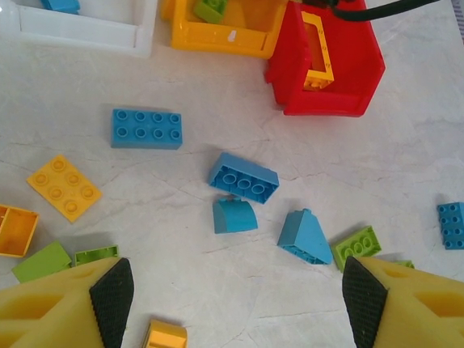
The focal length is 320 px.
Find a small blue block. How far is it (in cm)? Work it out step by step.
Position in the image: (458, 235)
Edge pixels: (452, 202), (461, 248)
Span in pixels = √((461 - 452)² + (248 - 202)²) = 47 px
True span ≈ 6.2 cm
Depth = focal length × true span / span in pixels = 320 × 6.2 / 47 = 42.2 cm
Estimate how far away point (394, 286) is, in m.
0.07
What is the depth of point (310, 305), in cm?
33.1
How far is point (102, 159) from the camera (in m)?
0.29
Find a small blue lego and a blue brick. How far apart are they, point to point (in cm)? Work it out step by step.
Small blue lego: at (234, 214), depth ≈ 29.4 cm
Blue brick: at (235, 176), depth ≈ 30.8 cm
Offset in the image plane ≈ 3.5 cm
Depth offset = 30.8 - 29.4 = 1.4 cm
Distance = √(offset in the image plane² + depth offset²) = √(3.5² + 1.4²) = 3.8 cm
